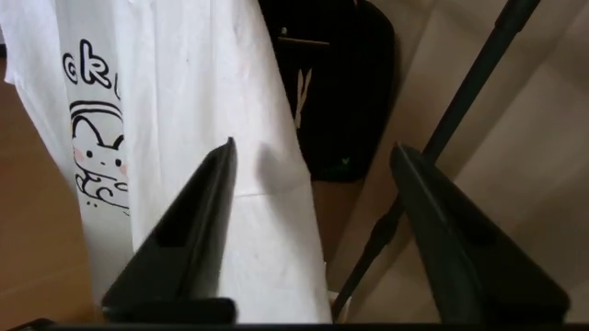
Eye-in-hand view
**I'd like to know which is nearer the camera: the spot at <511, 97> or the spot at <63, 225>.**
The spot at <511, 97> is closer.

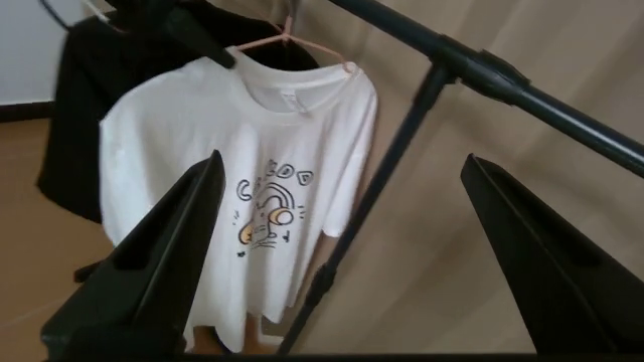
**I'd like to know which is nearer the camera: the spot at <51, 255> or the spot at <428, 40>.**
The spot at <428, 40> is closer.

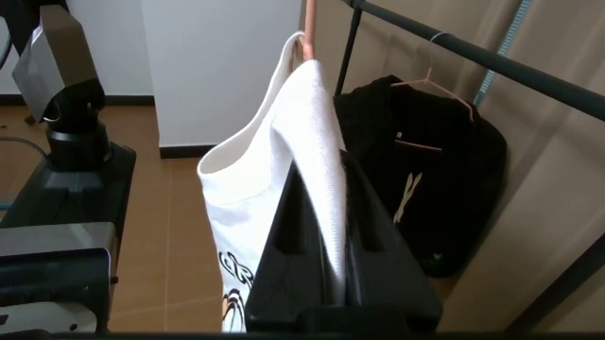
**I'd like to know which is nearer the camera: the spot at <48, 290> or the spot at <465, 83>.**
The spot at <48, 290> is closer.

